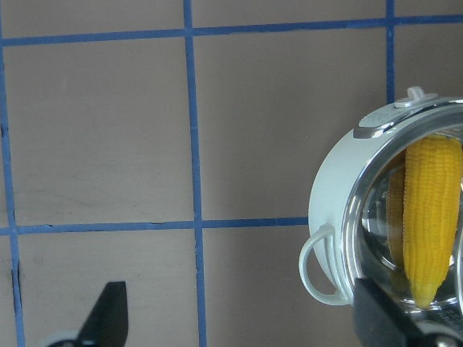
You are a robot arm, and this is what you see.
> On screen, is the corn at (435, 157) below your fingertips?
No
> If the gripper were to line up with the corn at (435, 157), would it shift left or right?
Right
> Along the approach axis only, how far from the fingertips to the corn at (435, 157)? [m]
0.203m
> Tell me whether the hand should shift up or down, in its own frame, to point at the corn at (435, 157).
Up
